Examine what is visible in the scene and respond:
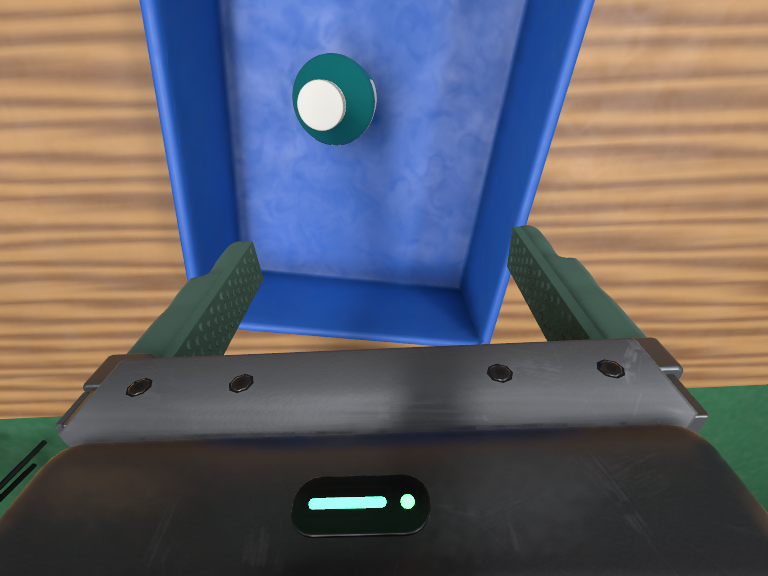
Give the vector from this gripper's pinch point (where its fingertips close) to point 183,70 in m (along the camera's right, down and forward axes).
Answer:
(-0.180, -0.181, 0.168)

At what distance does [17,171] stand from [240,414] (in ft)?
2.08

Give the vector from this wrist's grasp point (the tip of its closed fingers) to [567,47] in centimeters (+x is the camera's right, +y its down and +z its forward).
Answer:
(15.0, -18.0, 13.5)

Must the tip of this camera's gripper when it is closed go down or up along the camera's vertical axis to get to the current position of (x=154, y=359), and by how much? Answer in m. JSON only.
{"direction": "down", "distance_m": 0.031}

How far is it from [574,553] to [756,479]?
120.20 inches

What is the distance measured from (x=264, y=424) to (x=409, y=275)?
485 millimetres

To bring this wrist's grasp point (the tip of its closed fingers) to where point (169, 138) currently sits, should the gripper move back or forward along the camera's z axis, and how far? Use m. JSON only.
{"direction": "forward", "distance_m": 0.165}

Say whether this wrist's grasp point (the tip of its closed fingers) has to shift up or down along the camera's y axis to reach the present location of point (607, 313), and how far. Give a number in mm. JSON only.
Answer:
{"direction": "down", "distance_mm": 22}

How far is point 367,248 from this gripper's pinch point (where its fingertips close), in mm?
362

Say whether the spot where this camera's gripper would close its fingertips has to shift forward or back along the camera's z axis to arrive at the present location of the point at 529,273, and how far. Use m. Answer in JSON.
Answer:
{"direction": "back", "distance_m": 0.026}

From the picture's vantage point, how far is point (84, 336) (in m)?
0.60

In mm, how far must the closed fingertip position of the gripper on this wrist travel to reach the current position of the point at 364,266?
374

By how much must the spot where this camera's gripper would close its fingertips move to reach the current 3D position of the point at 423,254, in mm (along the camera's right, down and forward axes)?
(57, -33, 364)

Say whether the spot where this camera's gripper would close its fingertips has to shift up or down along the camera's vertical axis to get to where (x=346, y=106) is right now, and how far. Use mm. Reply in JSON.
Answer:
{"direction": "up", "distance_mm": 118}

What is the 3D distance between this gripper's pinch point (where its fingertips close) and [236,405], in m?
0.10

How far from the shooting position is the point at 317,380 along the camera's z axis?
0.236ft

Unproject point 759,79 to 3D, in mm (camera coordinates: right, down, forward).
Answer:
(439, -244, 430)

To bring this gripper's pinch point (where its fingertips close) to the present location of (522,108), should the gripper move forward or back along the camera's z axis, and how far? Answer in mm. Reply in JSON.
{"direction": "forward", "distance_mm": 213}

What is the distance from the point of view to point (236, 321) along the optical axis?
0.458 feet

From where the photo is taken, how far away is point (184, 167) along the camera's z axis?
1.145 ft
